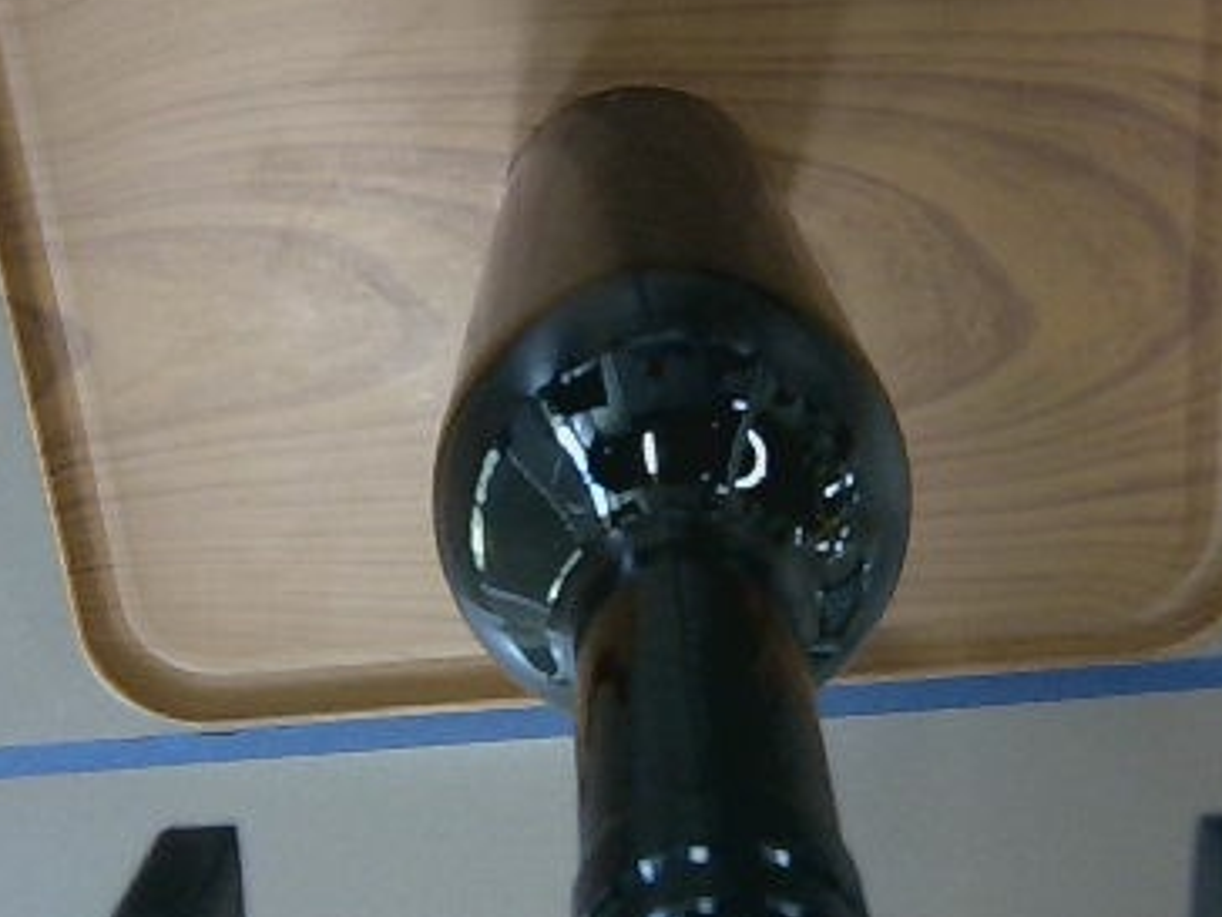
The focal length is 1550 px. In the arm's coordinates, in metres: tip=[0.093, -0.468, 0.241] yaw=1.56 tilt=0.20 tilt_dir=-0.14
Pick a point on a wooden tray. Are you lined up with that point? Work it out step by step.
Wooden tray: pixel (998, 11)
Spot straight below the gripper: (702, 803)
Offset right in the image ≈ 0.080 m
Offset up in the image ≈ 0.056 m
Image right, in the arm's axes = (cos(yaw), sin(yaw)) = (cos(1.56), sin(1.56)) = (0.011, 1.000)
Image up, in the arm's axes = (-sin(yaw), cos(yaw)) = (-1.000, 0.011)
Move = offset right × image right + offset up × image up = 0.080 × (0.011, 1.000) + 0.056 × (-1.000, 0.011) = (-0.055, 0.081) m
New position = tip + move = (0.093, -0.468) + (-0.055, 0.081) = (0.038, -0.387) m
Distance to move = √((-0.055)² + 0.081²) = 0.098 m
Lined up (within 0.02 m)? 0.098 ≥ 0.02, so no
